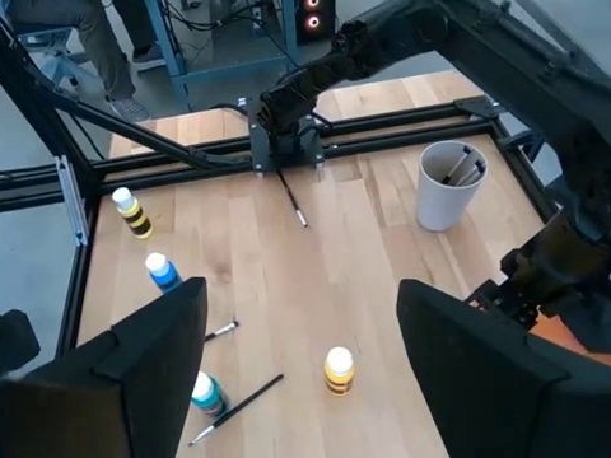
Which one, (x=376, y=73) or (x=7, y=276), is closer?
(x=376, y=73)

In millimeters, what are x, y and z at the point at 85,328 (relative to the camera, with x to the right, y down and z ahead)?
(-326, 148, 584)

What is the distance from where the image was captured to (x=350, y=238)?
2.148 ft

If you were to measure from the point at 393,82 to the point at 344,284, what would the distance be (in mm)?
476

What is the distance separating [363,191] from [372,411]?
34.6 centimetres

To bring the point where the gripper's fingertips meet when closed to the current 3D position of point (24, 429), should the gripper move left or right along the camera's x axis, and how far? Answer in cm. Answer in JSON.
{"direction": "left", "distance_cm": 2.7}

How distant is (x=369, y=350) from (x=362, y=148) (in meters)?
0.363

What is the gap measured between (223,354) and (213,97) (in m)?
1.786

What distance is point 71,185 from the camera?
655 mm

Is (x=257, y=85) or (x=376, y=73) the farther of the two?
(x=257, y=85)

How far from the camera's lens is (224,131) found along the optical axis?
0.808 meters

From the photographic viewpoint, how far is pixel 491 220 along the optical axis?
26.04 inches

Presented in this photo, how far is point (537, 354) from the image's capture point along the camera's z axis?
70mm

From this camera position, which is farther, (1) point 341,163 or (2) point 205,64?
(2) point 205,64

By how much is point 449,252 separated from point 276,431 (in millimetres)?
351

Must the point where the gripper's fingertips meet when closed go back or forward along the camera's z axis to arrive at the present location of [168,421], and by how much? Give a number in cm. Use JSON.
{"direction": "back", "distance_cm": 3.3}

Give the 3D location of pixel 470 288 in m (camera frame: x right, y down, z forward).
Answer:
(0.228, 0.082, 0.599)

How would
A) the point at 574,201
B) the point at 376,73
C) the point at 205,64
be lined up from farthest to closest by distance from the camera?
the point at 205,64 > the point at 376,73 > the point at 574,201

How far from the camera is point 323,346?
21.97 inches

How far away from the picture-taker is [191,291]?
0.306 ft

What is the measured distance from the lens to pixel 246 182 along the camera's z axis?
2.401 ft

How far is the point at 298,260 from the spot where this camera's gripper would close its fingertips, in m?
0.527

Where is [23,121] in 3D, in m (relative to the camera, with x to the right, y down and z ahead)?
(-1.595, -0.609, 2.184)

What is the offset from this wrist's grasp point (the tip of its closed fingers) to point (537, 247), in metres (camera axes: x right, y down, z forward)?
(0.199, -0.002, 0.266)

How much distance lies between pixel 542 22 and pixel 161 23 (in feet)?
6.823

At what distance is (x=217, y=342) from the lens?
0.566 metres

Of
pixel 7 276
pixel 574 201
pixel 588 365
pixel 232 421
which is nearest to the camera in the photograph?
pixel 588 365
